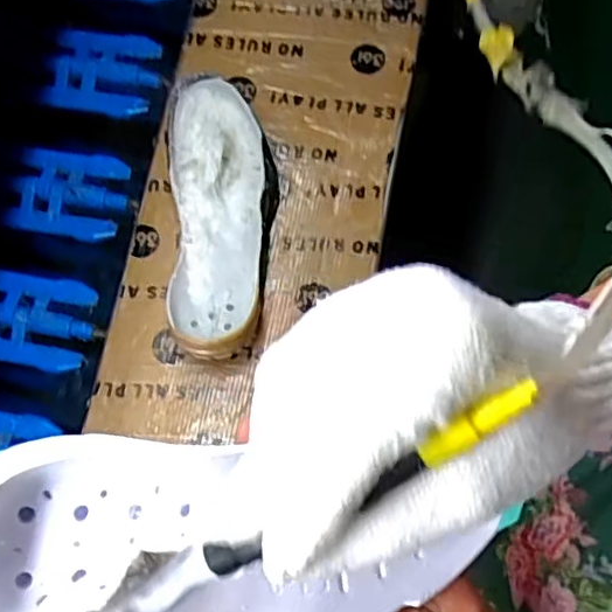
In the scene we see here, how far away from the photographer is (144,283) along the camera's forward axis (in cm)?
66.7

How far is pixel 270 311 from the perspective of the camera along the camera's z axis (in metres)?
0.663

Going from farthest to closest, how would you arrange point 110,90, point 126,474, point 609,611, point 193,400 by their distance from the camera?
point 110,90
point 193,400
point 609,611
point 126,474

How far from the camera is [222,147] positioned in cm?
65.1

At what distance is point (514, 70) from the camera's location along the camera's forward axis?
429 millimetres

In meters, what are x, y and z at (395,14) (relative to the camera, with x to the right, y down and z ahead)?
(0.091, -0.300, 0.762)

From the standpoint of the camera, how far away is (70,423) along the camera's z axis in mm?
885

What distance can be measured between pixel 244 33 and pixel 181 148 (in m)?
0.162

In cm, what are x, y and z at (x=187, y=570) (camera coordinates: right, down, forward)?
(-4.2, 9.3, 24.0)

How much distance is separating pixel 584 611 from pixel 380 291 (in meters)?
0.228

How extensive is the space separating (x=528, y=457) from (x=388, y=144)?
1.769 feet

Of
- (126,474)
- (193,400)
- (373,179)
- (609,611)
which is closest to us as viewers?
(126,474)

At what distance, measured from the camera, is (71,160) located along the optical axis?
751 millimetres

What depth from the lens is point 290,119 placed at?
72.2 cm

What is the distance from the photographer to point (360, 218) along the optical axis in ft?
2.265

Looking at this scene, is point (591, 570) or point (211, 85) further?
point (211, 85)

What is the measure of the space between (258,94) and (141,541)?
1.831 ft

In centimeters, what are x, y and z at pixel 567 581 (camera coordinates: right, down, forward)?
(13.7, 14.4, 36.5)

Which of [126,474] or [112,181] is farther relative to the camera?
[112,181]

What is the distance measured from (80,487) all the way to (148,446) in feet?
0.099

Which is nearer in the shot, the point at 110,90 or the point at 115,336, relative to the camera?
the point at 115,336

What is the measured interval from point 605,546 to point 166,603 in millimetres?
240

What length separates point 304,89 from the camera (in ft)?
2.415
